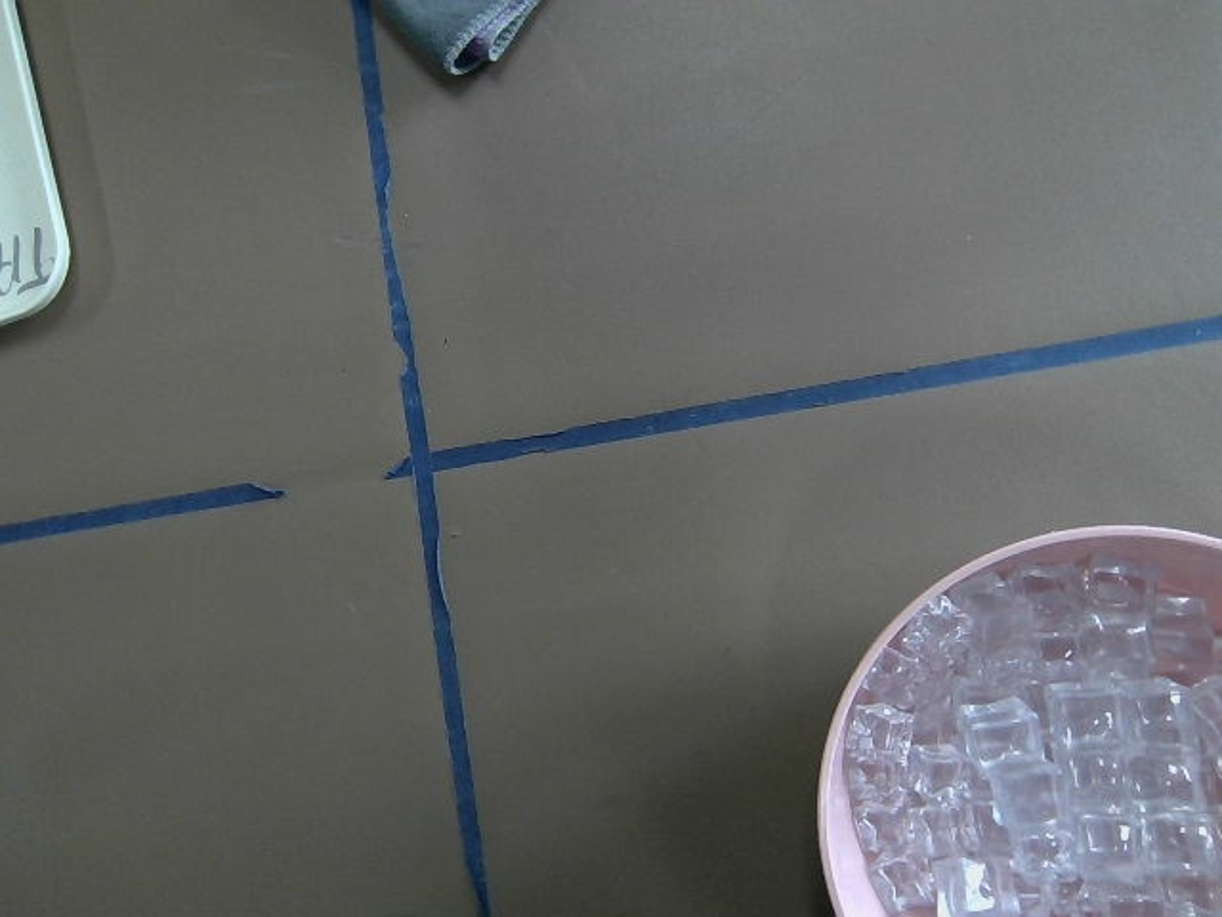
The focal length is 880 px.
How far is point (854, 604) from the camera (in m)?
0.401
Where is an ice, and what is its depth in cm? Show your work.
Pixel: (974, 887)
Edge pixels: (938, 887), (1014, 887)
Size in the image = 1014 − 938 = 76 px
Physical size ≈ 2.8 cm
Distance = focal length × physical size / size in the image = 880 × 2.8 / 76 = 32.4 cm
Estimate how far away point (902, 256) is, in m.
0.403
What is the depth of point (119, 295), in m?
0.466
